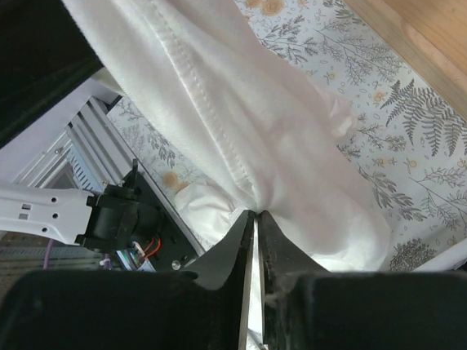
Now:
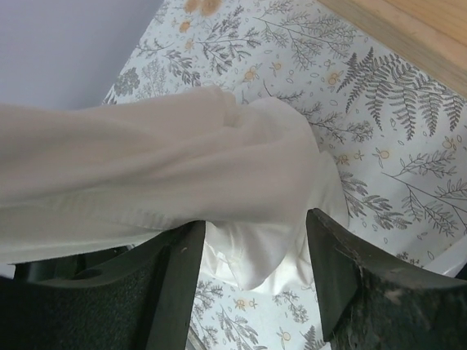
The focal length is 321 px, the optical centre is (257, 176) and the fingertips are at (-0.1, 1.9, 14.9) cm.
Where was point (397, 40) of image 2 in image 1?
[438, 79]
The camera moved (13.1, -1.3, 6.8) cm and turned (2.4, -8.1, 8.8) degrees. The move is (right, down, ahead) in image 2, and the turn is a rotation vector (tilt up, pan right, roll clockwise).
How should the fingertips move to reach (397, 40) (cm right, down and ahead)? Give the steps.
Same point in image 1: (438, 79)
Lens distortion: small
Corrected for the turn = (438, 79) rotated by (-2.4, 8.1, -8.8) degrees = (482, 53)
Shift in x = 482 - 397 = 85 px
Pixels from centre = 482 - 257 = 225 px
Depth = (focal length * move right - pixels from centre * move ahead) / shift = (321 * 13.1 - 225 * 6.8) / 85 = (4205.1 - 1530) / 85 = 2675.1 / 85 = 31.5 cm
Right of the camera ~ 13.9 cm
Down from the camera ~ -13.6 cm
Offset = (right, down, depth) - fingertips = (13.9, -13.6, 31.5) - (-0.1, 1.9, 14.9) = (14.0, -15.5, 16.6) cm
Would the fingertips close on that exact spot? no
